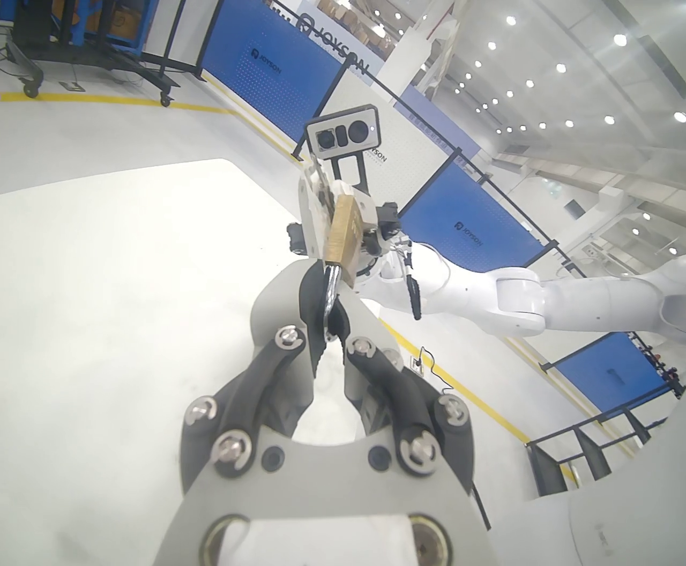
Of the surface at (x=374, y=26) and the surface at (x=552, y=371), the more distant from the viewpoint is the surface at (x=374, y=26).
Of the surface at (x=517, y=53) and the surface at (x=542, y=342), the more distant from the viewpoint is the surface at (x=517, y=53).
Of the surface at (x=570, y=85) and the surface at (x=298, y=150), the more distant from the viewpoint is the surface at (x=570, y=85).
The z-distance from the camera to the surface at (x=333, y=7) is 3.72m.
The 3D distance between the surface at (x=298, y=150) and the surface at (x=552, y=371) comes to 4.40m.
